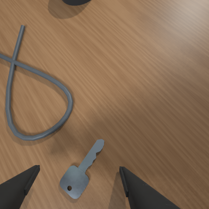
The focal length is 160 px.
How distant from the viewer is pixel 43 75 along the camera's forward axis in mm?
168

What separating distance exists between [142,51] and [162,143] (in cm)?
9.4

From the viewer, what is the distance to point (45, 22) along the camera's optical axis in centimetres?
19.7

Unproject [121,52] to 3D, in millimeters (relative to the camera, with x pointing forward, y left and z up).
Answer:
(171, -18, 55)

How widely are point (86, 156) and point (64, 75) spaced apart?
8.8 centimetres

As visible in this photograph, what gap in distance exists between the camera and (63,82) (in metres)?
0.17

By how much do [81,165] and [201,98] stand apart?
0.400 ft

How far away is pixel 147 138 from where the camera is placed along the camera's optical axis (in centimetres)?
14.3

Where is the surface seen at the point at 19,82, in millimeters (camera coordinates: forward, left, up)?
(175, 98, 25)

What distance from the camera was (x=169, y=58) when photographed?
163mm

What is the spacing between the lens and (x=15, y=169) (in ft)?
0.48

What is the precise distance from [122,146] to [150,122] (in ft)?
0.11

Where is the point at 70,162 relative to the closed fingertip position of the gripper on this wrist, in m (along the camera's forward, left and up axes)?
(0.011, 0.010, 0.000)

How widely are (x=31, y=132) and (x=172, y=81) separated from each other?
0.15m

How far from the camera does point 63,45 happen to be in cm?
18.3

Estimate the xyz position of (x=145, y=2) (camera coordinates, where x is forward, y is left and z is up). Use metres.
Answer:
(0.187, -0.047, 0.118)

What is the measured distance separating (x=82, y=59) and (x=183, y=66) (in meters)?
0.10

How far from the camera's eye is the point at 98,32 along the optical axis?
7.20 inches

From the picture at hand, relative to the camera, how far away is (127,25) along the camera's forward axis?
0.594 feet
